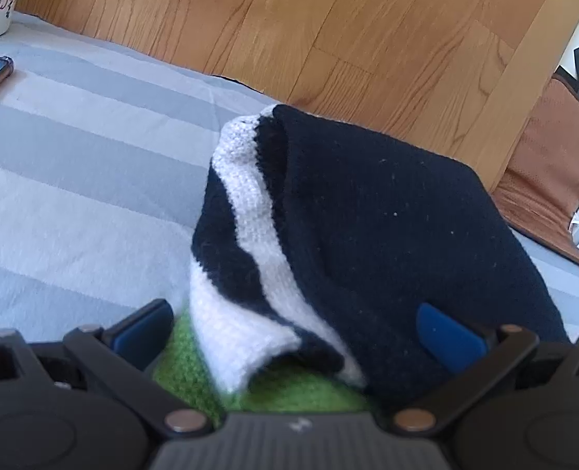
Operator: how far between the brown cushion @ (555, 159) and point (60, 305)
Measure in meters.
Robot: 0.705
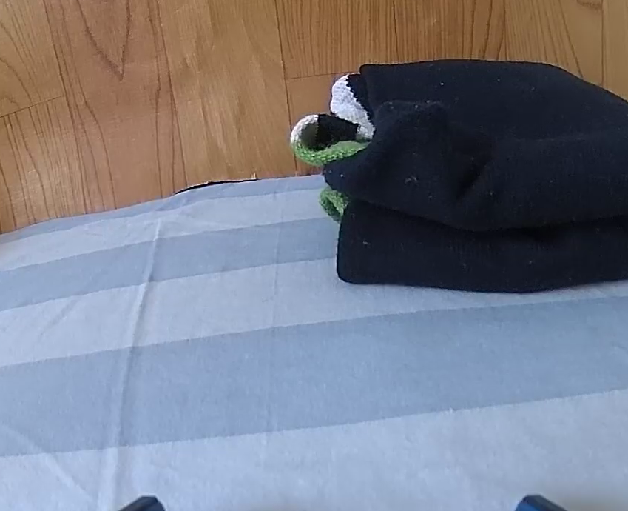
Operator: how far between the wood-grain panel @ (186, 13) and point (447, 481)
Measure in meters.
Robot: 0.358
